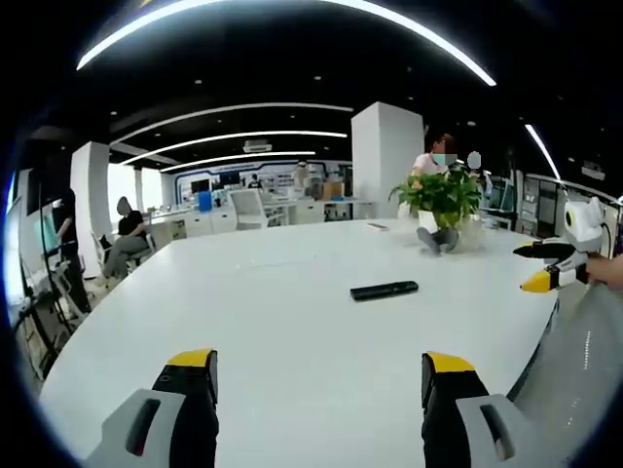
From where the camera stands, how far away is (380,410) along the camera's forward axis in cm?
16.6

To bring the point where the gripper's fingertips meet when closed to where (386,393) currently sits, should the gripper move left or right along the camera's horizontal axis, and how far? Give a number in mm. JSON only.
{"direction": "right", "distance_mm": 77}

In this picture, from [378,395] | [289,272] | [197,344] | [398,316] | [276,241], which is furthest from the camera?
[276,241]

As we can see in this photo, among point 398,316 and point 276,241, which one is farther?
point 276,241

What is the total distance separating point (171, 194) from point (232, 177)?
1.809 m

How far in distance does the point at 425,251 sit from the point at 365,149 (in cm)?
307.2

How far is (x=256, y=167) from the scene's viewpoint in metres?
4.622

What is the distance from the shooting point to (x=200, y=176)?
437.0cm

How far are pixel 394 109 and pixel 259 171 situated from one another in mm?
3408

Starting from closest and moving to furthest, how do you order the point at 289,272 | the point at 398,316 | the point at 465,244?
the point at 398,316, the point at 289,272, the point at 465,244

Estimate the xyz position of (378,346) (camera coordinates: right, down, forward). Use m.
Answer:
(0.080, 0.136, 0.267)

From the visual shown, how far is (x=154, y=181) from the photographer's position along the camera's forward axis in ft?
12.085

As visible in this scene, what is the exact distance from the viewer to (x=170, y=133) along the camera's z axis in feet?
9.051

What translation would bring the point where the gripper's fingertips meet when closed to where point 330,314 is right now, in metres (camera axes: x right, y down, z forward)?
(0.017, 0.060, 0.229)

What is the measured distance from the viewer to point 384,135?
2.712 meters

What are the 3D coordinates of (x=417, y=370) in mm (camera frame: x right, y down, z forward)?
(122, 153, 212)

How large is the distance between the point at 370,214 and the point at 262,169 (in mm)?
3002

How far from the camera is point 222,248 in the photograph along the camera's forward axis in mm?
772

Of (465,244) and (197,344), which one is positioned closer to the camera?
(197,344)

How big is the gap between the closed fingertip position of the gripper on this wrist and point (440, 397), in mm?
84

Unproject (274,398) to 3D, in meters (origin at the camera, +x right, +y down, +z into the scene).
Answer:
(-0.055, 0.167, 0.187)

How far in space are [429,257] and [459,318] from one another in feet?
1.099

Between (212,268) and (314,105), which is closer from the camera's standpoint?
(212,268)

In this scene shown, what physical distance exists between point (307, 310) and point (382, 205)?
293.4 cm

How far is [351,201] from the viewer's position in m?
2.860

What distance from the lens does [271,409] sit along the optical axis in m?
0.170

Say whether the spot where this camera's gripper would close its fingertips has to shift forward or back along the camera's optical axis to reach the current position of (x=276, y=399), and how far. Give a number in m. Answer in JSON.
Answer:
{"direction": "forward", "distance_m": 0.061}
